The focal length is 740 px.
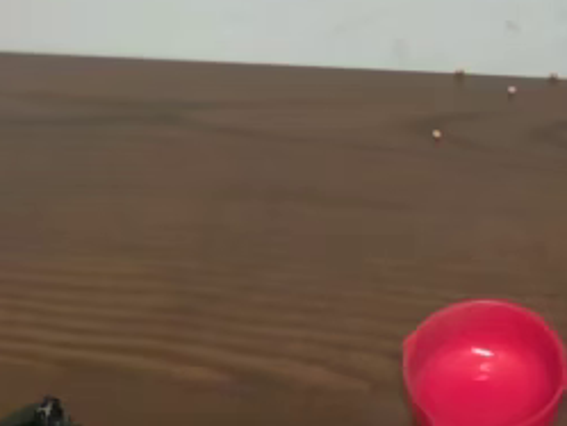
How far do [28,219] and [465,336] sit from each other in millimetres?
262

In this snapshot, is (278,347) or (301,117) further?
(301,117)

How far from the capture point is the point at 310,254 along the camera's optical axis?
39.9cm

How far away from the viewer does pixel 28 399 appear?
33.3 cm

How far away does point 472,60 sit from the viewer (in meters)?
0.58

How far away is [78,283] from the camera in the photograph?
0.40 m

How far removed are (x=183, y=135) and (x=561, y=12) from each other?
0.30 m

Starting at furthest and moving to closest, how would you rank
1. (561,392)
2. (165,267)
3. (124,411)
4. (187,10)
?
(187,10)
(165,267)
(124,411)
(561,392)

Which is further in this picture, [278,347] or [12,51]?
[12,51]

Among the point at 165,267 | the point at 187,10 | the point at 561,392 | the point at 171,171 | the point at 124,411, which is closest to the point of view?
the point at 561,392

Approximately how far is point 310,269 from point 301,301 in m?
0.03

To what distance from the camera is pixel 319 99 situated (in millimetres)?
563

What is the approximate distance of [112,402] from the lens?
0.33m

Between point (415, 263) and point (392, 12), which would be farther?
point (392, 12)

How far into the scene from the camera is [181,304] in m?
0.37

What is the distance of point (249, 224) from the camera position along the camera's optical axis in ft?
1.41

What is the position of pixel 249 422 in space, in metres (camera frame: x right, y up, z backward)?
(-0.012, -0.084, -0.307)

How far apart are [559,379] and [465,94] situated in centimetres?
31.7

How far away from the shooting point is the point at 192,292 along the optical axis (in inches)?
15.05

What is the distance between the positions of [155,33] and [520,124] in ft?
1.01

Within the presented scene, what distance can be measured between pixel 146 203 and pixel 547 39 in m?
0.33

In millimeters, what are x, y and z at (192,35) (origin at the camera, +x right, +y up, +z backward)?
(-71, 145, -627)

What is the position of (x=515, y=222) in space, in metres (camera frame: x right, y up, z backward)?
(0.132, -0.005, -0.407)
